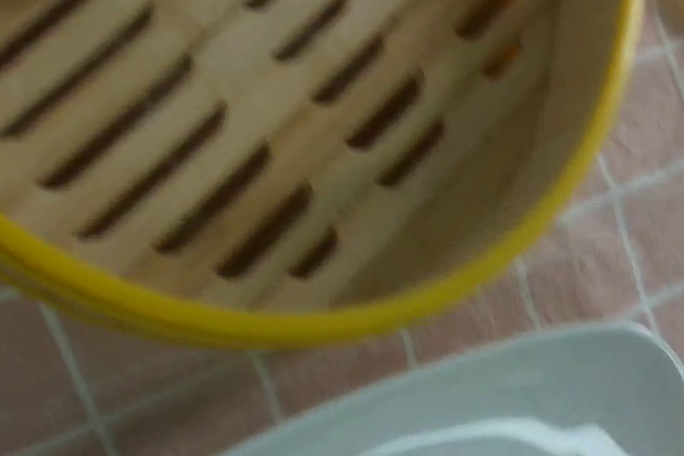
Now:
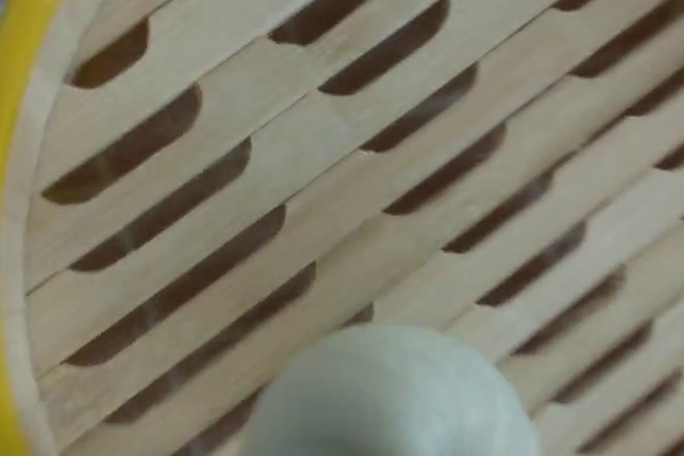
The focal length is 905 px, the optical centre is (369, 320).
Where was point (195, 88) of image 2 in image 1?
out of view
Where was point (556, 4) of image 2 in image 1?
out of view
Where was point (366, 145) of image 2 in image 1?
out of view
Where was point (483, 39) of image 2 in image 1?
out of view
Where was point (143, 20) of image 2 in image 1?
out of view
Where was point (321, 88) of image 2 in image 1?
out of view
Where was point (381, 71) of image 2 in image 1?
out of view
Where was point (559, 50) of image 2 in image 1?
out of view
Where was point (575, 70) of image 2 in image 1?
out of view
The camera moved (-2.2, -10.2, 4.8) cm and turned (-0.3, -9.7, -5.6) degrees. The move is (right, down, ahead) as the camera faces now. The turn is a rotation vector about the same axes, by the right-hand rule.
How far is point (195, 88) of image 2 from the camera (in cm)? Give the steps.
Same point in image 1: out of view, so can't triangulate
Depth ≈ 17.0 cm
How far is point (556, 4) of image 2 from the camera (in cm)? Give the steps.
Same point in image 1: out of view, so can't triangulate
Depth ≈ 18.9 cm
